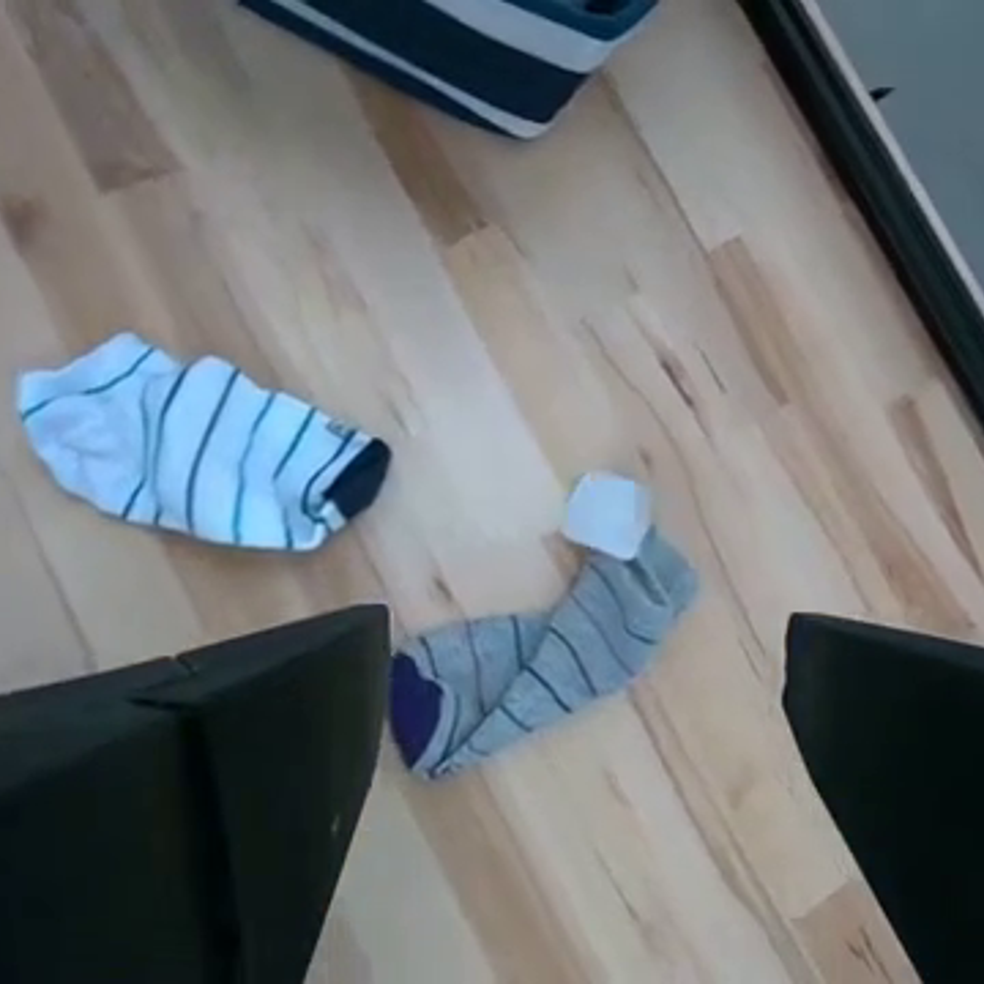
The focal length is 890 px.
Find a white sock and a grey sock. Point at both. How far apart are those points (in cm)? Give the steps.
White sock: pixel (203, 455), depth ≈ 37.2 cm
Grey sock: pixel (498, 673), depth ≈ 40.1 cm
Offset in the image plane ≈ 15.7 cm
Depth offset = 40.1 − 37.2 = 2.9 cm
Distance = √(offset in the image plane² + depth offset²) = √(15.7² + 2.9²) = 16.0 cm
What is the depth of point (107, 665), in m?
0.38
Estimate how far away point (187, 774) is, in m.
0.06
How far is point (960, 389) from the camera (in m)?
0.48
